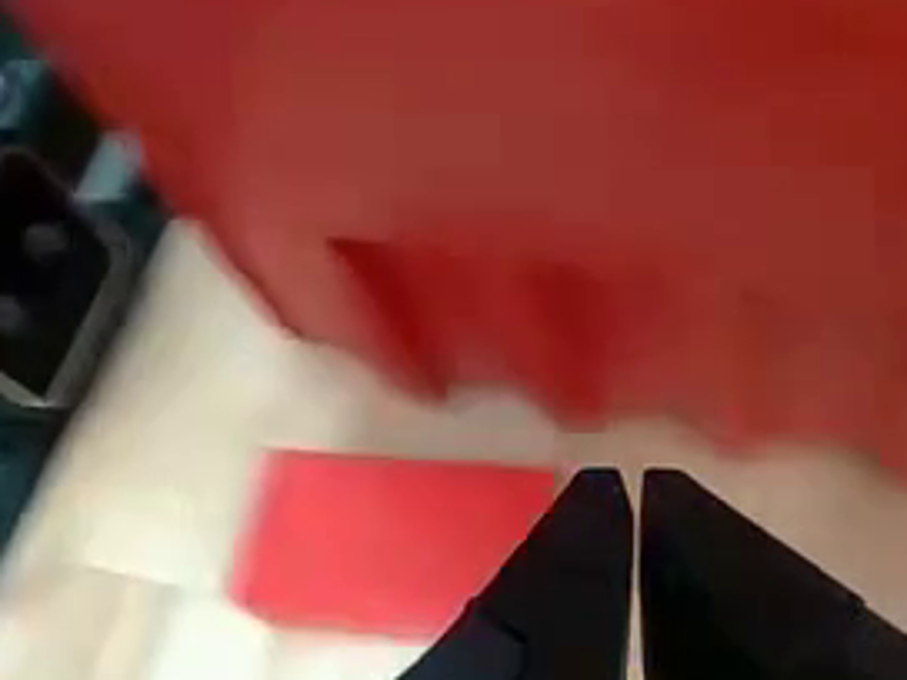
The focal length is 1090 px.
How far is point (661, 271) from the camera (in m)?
0.158
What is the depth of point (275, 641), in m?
0.204
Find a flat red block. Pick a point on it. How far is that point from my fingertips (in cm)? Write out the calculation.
Where the fingertips would meet: pixel (655, 527), depth ≈ 10.9 cm
Flat red block: pixel (388, 541), depth ≈ 19.7 cm
Ahead = object depth − fingertip depth = 19.7 − 10.9 = 8.8 cm
Right of the fingertips ≈ -4.0 cm
Down from the fingertips ≈ 1.8 cm
Total distance = √(ahead² + right² + down²) = √(8.8² + (-4.0)² + 1.8²) = 9.8 cm
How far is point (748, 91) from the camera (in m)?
0.118
